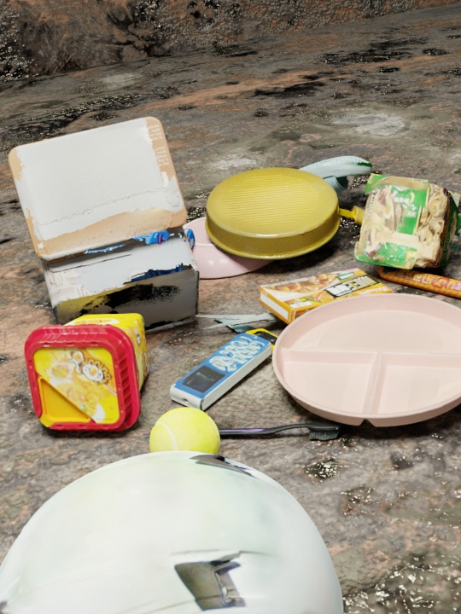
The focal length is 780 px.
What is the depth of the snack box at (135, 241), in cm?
111.4
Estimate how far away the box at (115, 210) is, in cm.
91.8
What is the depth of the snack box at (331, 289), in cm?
97.2
